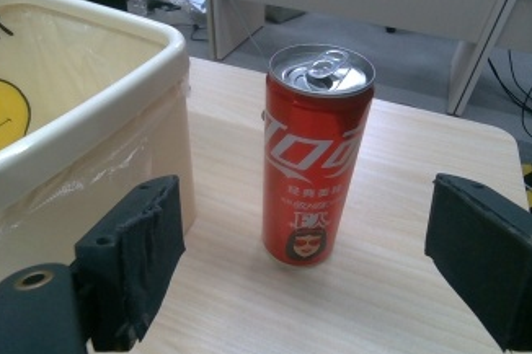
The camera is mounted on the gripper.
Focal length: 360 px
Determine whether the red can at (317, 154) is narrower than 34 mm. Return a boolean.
false
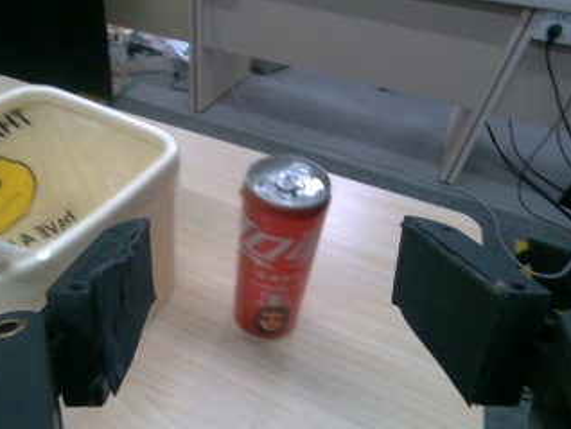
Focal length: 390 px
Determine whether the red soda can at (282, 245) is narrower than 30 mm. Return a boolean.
false
